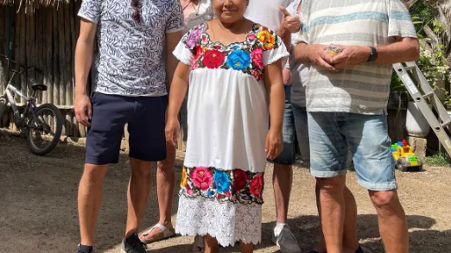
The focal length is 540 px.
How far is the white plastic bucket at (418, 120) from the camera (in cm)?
567.2
